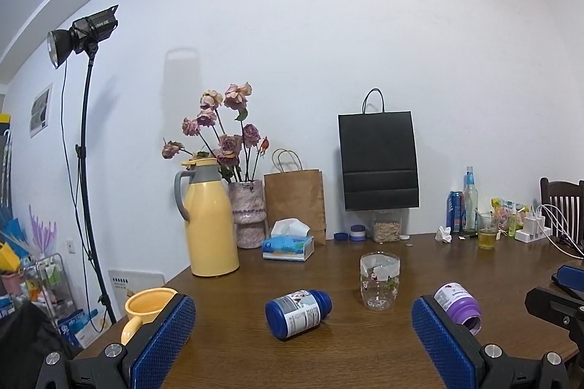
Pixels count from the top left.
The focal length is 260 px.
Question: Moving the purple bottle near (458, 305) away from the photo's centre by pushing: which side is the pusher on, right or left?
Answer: Left

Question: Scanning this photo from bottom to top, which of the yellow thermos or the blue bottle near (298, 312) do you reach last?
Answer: The yellow thermos

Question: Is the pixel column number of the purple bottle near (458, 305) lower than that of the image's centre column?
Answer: No

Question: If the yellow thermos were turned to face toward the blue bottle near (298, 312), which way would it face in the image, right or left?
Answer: Right

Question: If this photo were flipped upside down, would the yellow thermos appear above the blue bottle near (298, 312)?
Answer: No

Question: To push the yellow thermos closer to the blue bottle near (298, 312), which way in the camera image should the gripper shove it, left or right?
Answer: Right

